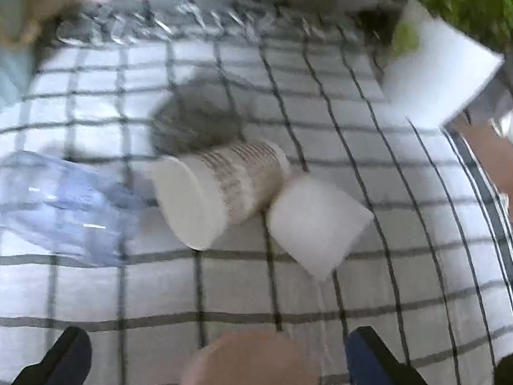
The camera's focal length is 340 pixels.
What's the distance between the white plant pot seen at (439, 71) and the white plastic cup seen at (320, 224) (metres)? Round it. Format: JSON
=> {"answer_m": 0.27}
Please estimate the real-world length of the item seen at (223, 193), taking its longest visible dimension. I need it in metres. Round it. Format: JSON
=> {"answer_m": 0.10}
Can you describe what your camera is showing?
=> Several cup-like objects, some white and some see-through, lie on a white cloth with dark grid lines, with a white pot of greenery at the top right and dark gripper tips along the bottom edge.
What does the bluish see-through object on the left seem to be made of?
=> Clear plastic or glass
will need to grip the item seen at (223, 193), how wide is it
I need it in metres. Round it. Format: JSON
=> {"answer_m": 0.06}
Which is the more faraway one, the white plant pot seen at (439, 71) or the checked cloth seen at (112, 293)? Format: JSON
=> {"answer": "white plant pot"}
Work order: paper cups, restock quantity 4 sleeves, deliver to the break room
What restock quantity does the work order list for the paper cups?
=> 4 sleeves
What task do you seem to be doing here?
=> I seem to be reaching toward cups lying on a table, perhaps to pick one up.
